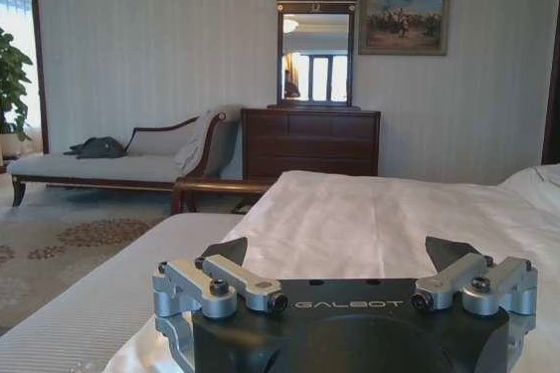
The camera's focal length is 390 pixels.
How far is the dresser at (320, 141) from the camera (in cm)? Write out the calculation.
Physical span: about 113.0 cm
Edges: (243, 143), (378, 140)
Apparent span = sqrt((378 - 243)^2 + (143 - 140)^2) = 135 px
Distance from the camera = focal length * physical span / apparent span = 390 * 113.0 / 135 = 326.4 cm
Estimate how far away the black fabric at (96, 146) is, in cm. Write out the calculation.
Physical span: about 49.2 cm
Edges: (70, 148), (122, 146)
Apparent span = sqrt((122 - 70)^2 + (148 - 146)^2) = 52 px
Distance from the camera = focal length * physical span / apparent span = 390 * 49.2 / 52 = 369.0 cm
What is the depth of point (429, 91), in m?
3.61
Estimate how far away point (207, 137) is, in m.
3.04
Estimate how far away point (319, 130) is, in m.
3.26
